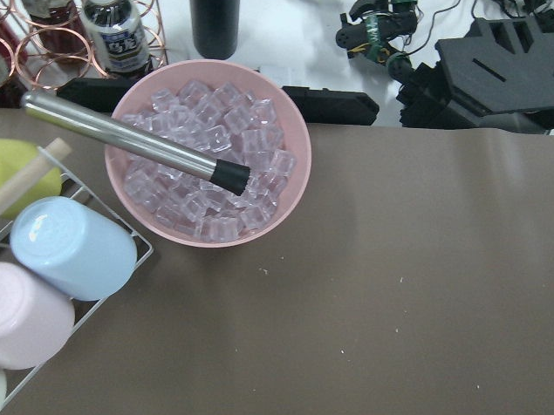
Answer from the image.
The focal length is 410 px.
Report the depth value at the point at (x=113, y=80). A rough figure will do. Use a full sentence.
The estimated depth of the point at (x=113, y=80) from the camera is 46 cm.
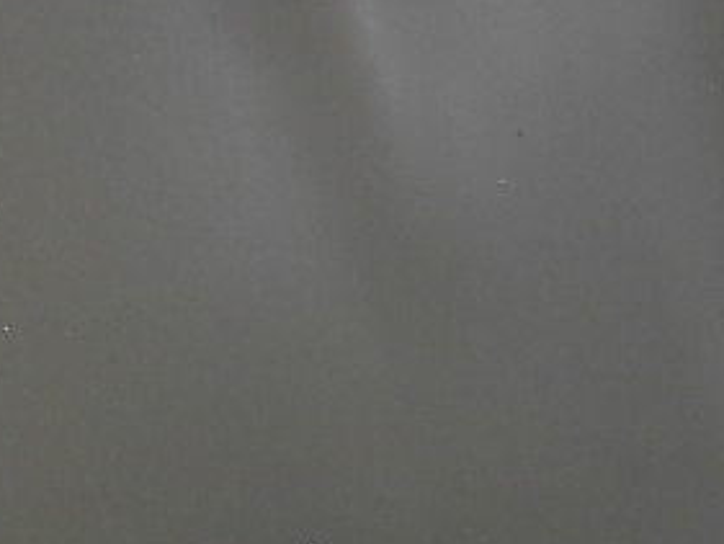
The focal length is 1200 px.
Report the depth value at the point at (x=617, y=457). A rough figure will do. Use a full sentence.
The estimated depth of the point at (x=617, y=457) from the camera is 43 cm.
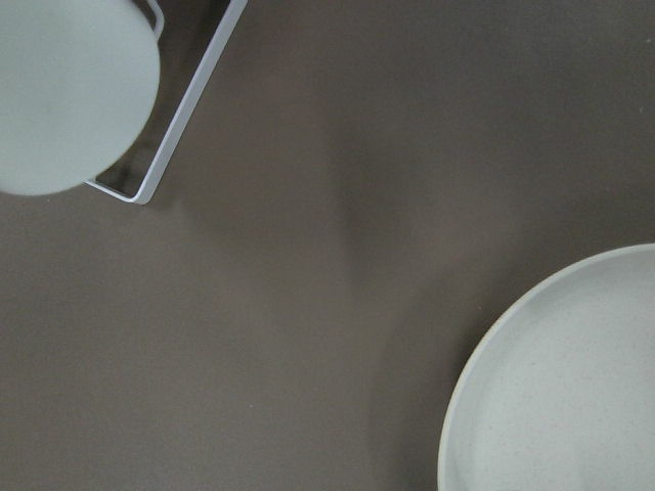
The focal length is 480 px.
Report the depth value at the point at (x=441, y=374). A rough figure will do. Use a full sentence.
The estimated depth of the point at (x=441, y=374) from the camera is 23 cm.
